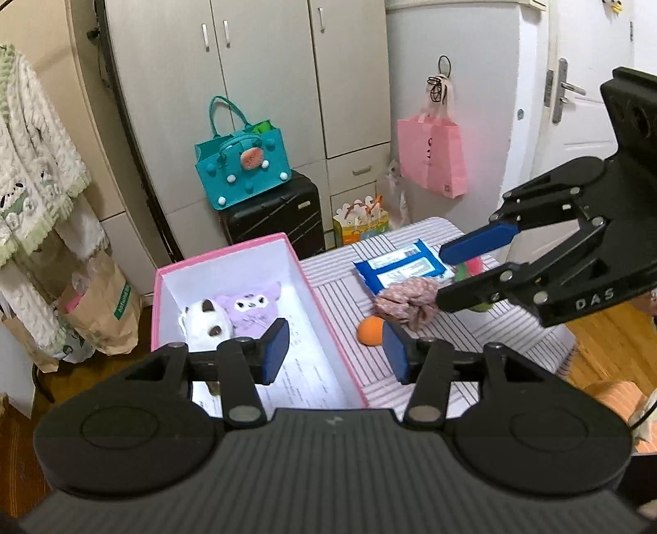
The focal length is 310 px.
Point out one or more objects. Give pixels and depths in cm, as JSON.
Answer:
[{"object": "black suitcase", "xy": [275, 214], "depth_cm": 105.3}, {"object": "white panda plush", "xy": [205, 325], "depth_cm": 38.4}, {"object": "purple plush", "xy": [253, 308], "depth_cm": 43.8}, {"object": "pink bag", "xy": [431, 152], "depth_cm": 106.7}, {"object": "striped table", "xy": [513, 329], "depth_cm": 41.3}, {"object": "blue wipes pack", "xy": [405, 265], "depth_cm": 50.0}]

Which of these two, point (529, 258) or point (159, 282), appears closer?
point (159, 282)

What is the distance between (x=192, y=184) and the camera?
1.066 m

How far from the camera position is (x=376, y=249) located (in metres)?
0.587

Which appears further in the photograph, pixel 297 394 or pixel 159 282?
pixel 159 282

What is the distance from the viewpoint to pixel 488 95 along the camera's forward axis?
782mm

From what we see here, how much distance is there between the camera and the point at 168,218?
1085mm

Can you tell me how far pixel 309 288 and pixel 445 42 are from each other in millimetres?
1020

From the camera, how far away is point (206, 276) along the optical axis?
1.461 feet

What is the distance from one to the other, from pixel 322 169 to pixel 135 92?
0.849m

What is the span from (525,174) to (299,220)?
0.834 metres

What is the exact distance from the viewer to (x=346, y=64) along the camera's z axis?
3.531 ft

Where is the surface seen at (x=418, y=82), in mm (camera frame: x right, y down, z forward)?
(353, -699, 1076)

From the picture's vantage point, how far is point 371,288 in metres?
0.475

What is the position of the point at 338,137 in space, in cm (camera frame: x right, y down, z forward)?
(3.3, -50.3, 126.7)

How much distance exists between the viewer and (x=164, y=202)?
104.3 cm

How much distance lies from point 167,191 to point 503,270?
3.798ft

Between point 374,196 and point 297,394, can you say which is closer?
point 297,394
